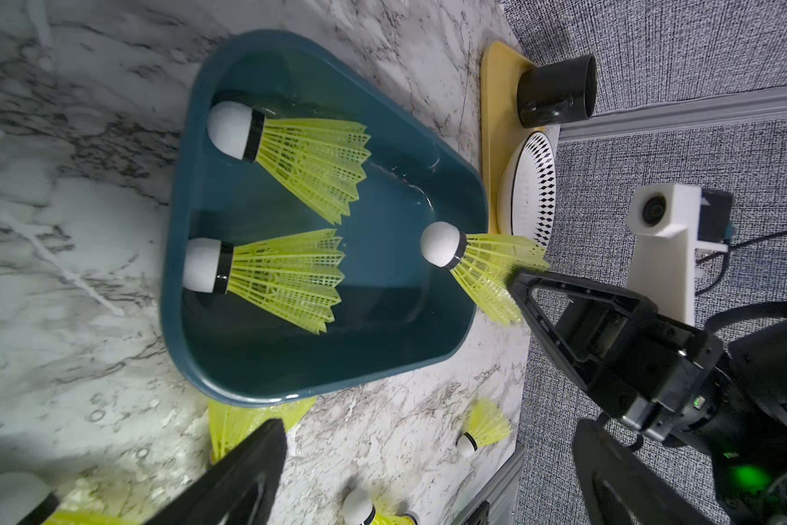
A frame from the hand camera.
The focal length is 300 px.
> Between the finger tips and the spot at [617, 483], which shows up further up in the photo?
The finger tips are further up in the photo.
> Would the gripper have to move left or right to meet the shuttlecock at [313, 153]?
Left, no doubt.
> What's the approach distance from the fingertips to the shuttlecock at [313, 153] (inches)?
Roughly 4 inches ahead of the tips.
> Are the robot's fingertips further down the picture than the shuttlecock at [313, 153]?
Yes.
